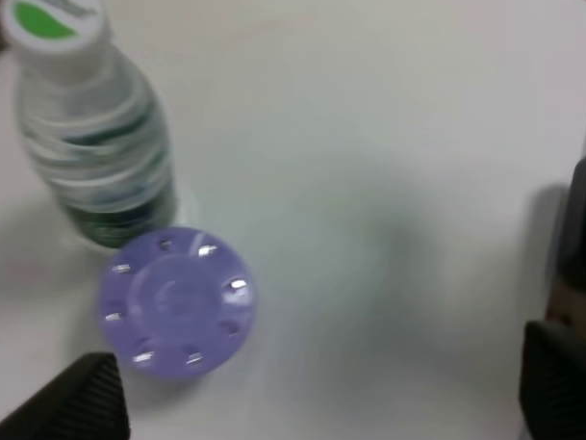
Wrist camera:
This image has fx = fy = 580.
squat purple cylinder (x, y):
(174, 301)
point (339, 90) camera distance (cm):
40
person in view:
N
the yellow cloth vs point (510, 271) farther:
no yellow cloth in view
